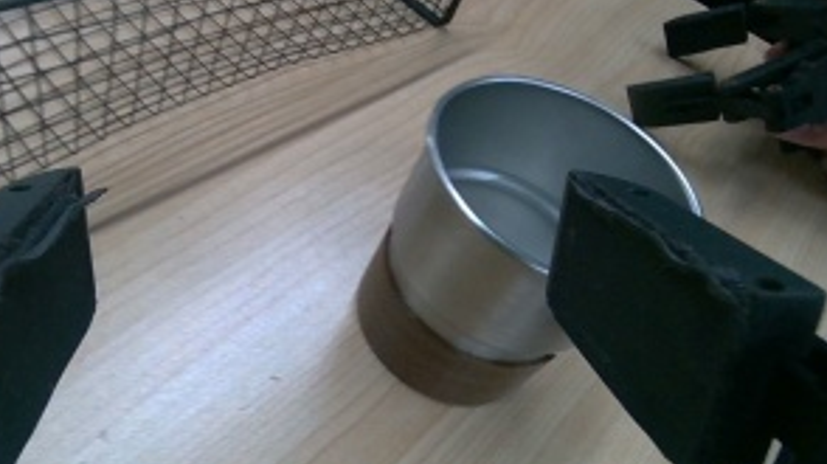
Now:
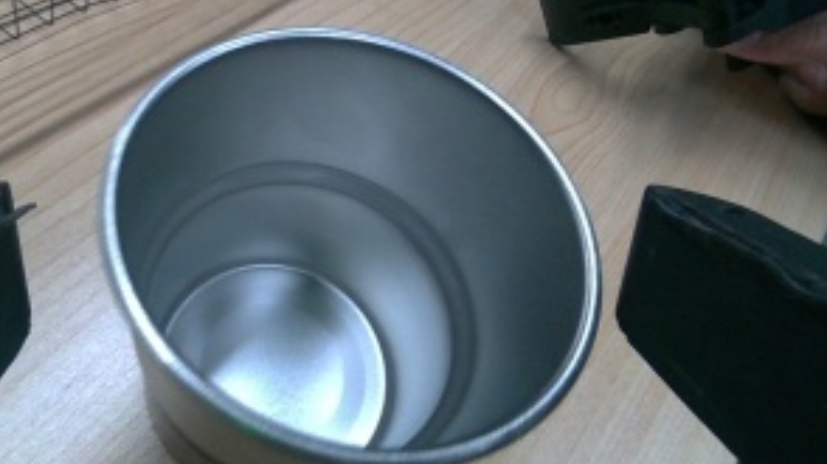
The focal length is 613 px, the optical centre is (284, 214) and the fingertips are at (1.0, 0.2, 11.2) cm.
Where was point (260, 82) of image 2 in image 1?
[471, 112]
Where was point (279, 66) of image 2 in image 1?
[484, 101]
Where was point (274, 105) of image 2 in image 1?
[478, 125]
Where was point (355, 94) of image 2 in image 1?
[532, 121]
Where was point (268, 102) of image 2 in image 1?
[476, 123]
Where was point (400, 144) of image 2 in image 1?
[561, 156]
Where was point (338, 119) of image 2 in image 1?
[520, 138]
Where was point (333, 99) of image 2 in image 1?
[516, 124]
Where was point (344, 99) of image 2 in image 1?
[524, 124]
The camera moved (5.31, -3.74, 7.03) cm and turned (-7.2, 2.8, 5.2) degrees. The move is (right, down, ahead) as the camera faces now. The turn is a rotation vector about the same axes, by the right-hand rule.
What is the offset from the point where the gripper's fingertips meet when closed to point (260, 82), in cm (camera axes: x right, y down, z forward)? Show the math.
In image 1: (471, 112)
Lens distortion: small
With the camera's turn undone = (471, 112) rotated by (7.2, -2.8, -5.2) degrees = (430, 17)
Disparity in x = 430 - 260 = 170 px
Pixels from centre = 430 - 284 = 146 px
Depth = (focal length * move right - pixels from centre * move ahead) / disparity = (613 * 5.31 - 146 * 7.03) / 170 = (3255.03 - 1026.38) / 170 = 2228.65 / 170 = 13.1 cm
Right of the camera = (x - centre x) * depth / focal length = (260 - 284) * 13.1 / 613 = -0.5 cm
Down from the camera = (y - centre y) * depth / focal length = (82 - 214) * 13.1 / 613 = -2.8 cm
From the fingertips = (right, down, depth) - fingertips = (-0.5, -2.8, 13.1) - (1.0, 0.2, 11.2) = (-1.5, -3.0, 1.9) cm
Is that point where the fingertips would close? no
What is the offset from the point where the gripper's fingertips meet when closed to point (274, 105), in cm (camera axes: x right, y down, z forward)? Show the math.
In image 1: (478, 125)
Lens distortion: small
With the camera's turn undone = (478, 125) rotated by (7.2, -2.8, -5.2) degrees = (438, 30)
Disparity in x = 438 - 274 = 164 px
Pixels from centre = 438 - 284 = 154 px
Depth = (focal length * move right - pixels from centre * move ahead) / disparity = (613 * 5.31 - 154 * 7.03) / 164 = (3255.03 - 1082.62) / 164 = 2172.41 / 164 = 13.2 cm
Right of the camera = (x - centre x) * depth / focal length = (274 - 284) * 13.2 / 613 = -0.2 cm
Down from the camera = (y - centre y) * depth / focal length = (105 - 214) * 13.2 / 613 = -2.3 cm
From the fingertips = (right, down, depth) - fingertips = (-0.2, -2.3, 13.2) - (1.0, 0.2, 11.2) = (-1.2, -2.5, 2.0) cm
Is that point where the fingertips would close? no
